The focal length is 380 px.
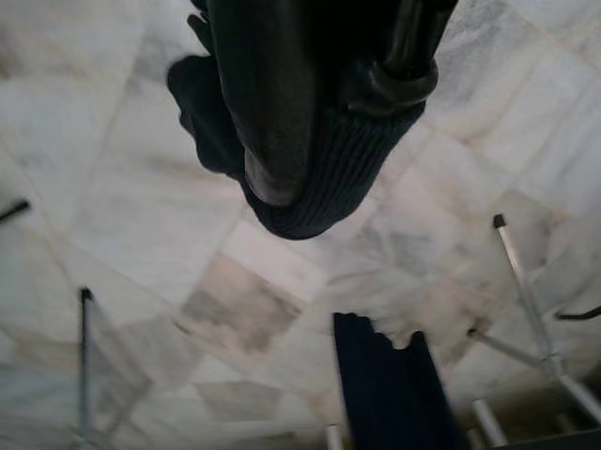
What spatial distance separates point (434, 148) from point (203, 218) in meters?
0.54

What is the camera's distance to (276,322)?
0.83 metres

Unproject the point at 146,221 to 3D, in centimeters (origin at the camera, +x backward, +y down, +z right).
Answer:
(-83.1, 0.1, -34.4)

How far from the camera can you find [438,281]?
82.8cm

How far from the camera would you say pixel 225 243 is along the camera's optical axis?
0.82 meters

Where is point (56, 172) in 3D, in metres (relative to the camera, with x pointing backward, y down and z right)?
(-0.918, -0.121, -0.603)

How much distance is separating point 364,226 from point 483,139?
341 millimetres

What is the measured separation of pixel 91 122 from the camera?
0.90 metres

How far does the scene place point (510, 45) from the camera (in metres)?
0.89

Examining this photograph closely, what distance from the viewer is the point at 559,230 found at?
0.82 metres

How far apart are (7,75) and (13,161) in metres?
0.21

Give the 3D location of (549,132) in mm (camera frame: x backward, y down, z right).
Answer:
(-859, -202, 559)

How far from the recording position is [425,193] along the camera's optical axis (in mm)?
826

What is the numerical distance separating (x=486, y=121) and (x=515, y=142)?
7.9cm

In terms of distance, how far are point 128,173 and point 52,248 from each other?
0.758ft

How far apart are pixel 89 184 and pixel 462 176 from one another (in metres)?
0.85

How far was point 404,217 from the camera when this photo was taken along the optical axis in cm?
82.2

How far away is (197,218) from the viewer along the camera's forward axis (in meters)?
0.83
